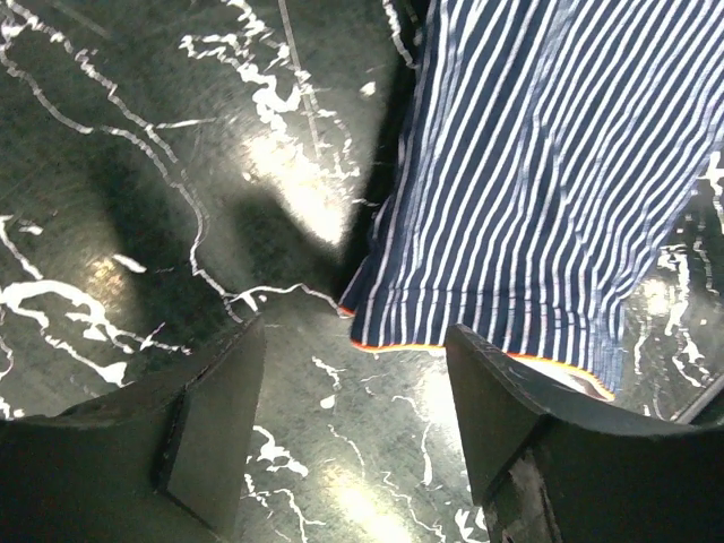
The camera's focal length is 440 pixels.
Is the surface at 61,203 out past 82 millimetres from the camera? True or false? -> true
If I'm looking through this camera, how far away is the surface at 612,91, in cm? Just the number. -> 18.8
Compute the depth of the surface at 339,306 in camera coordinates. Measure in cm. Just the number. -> 17.5
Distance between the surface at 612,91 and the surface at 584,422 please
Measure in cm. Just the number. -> 17.3
